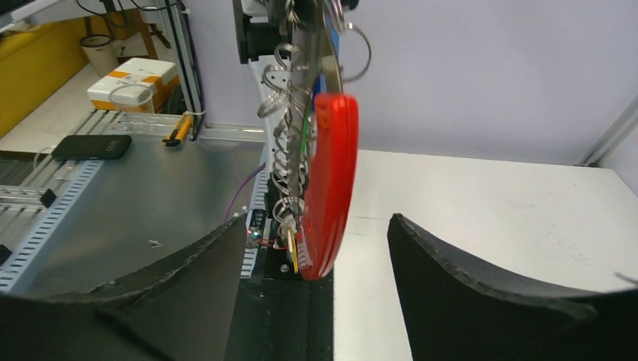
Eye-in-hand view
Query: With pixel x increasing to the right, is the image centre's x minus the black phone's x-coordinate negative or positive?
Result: positive
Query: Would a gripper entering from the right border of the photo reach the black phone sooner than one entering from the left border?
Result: no
